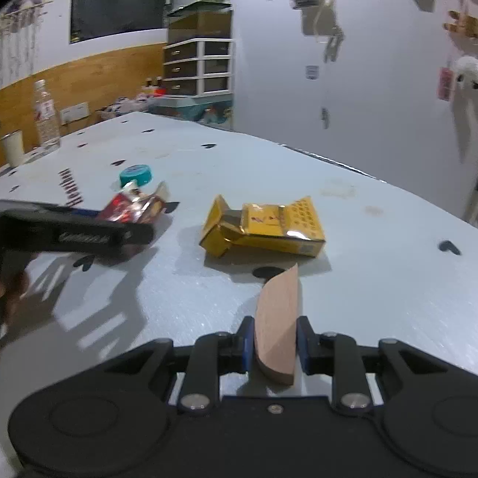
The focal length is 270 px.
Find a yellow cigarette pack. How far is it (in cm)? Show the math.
Location: (291, 228)
Endpoints: (204, 225), (320, 225)
Apparent size = 320 - 204 = 116 px
Real size ≈ 9.6 cm
Depth = focal length * real size / apparent size = 270 * 9.6 / 116 = 22.3 cm
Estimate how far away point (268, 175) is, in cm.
36.3
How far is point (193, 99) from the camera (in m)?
1.058
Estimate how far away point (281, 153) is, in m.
0.436
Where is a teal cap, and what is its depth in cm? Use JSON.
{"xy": [139, 173], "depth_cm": 33.6}
